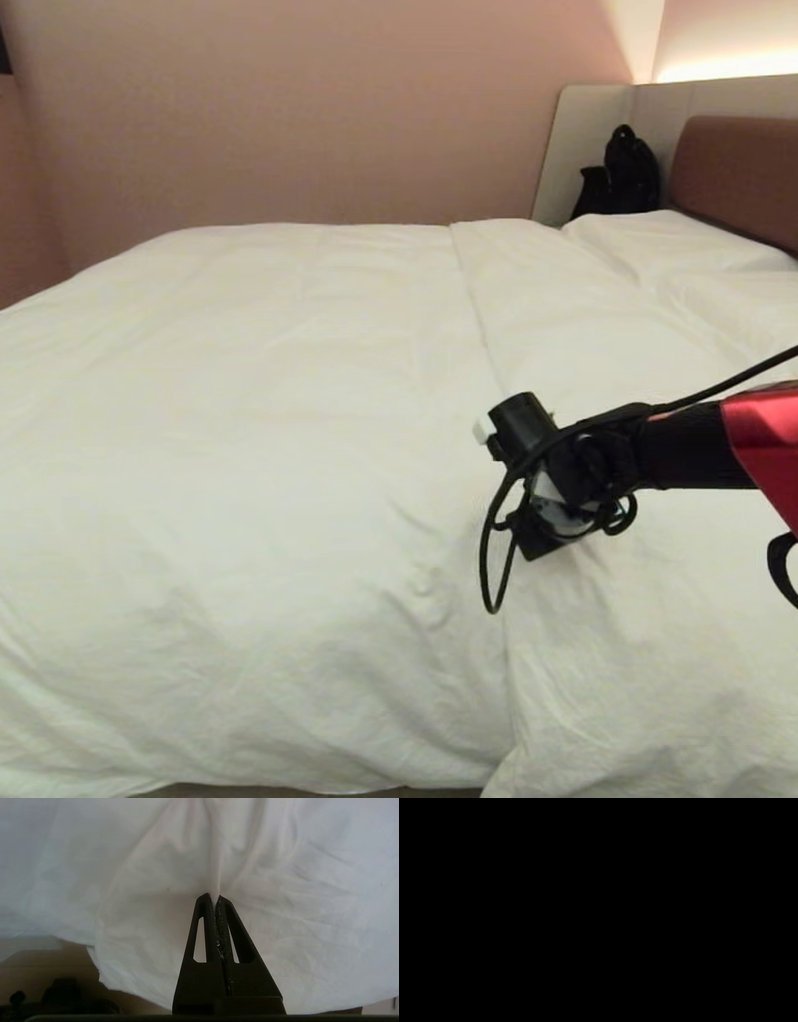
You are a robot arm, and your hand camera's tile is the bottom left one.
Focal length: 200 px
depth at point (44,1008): 452 mm
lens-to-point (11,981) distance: 565 mm
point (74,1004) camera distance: 497 mm
